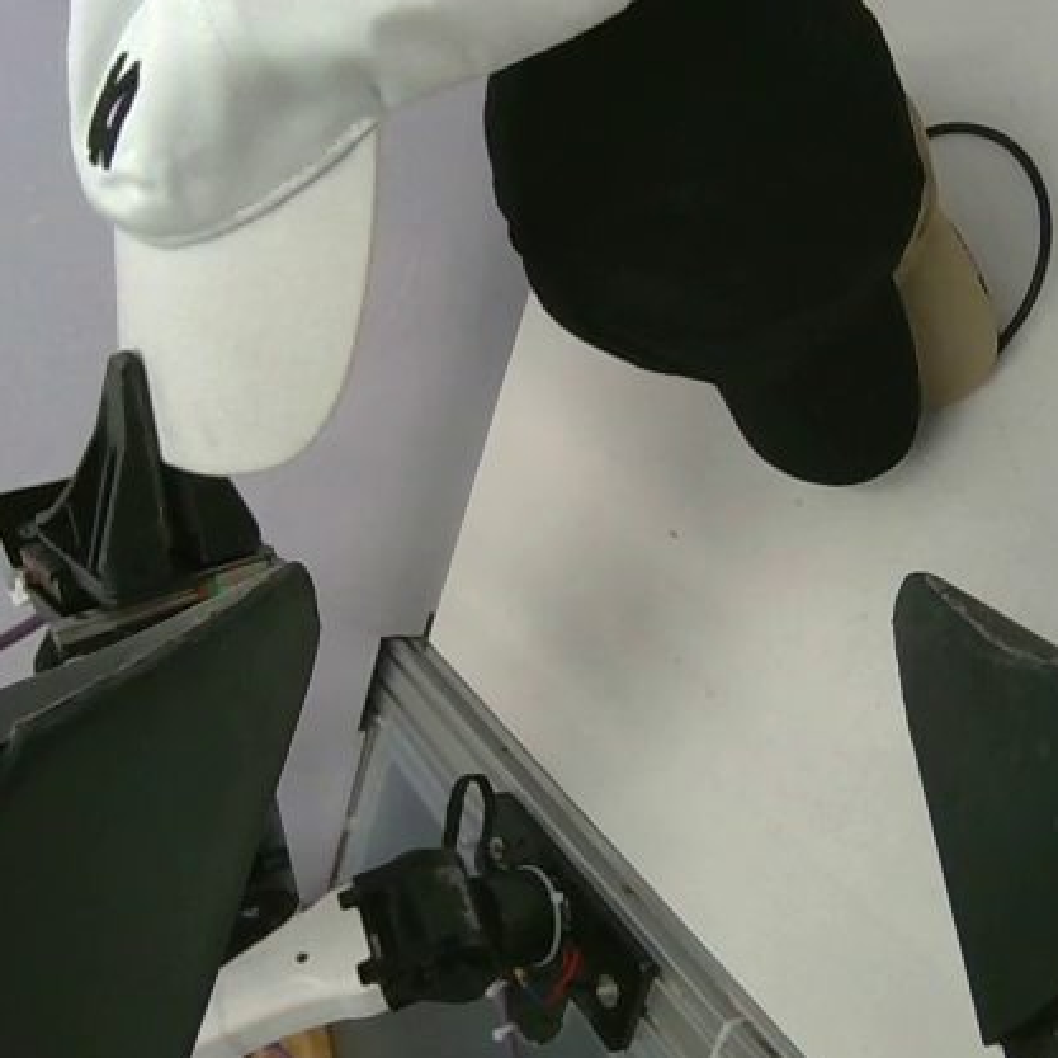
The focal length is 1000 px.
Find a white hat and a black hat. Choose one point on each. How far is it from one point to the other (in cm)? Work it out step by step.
White hat: at (265, 3), depth: about 24.9 cm
Black hat: at (714, 186), depth: about 35.2 cm
Difference across the image: about 12.1 cm
Depth difference = 35.2 - 24.9 = 10.3 cm
Distance = sqrt(difference across the image^2 + depth difference^2) = sqrt(12.1^2 + 10.3^2) = 15.9 cm
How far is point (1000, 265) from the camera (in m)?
0.49
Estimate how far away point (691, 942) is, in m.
0.60
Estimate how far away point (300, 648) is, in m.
0.14
